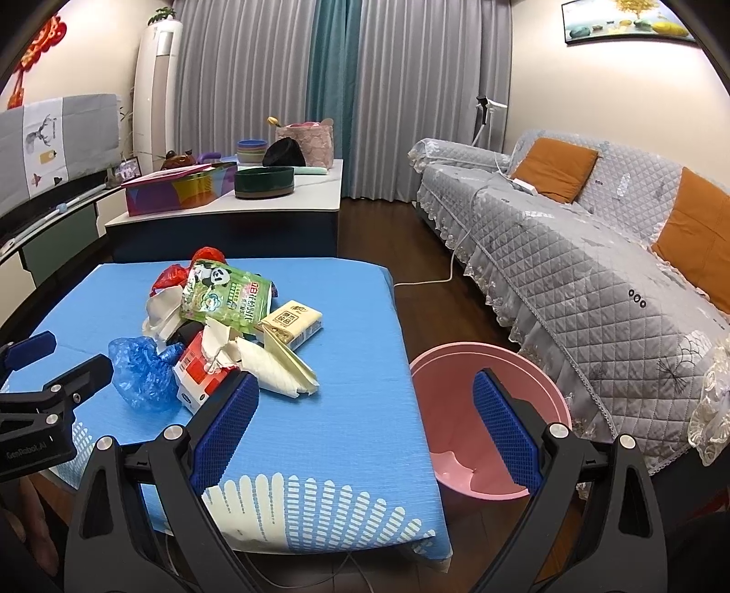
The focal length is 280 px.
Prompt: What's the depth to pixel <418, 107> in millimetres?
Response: Its depth is about 1861 millimeters.

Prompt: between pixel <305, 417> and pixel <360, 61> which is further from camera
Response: The more distant is pixel <360, 61>.

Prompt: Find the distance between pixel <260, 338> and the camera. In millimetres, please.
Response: 319 millimeters from the camera.

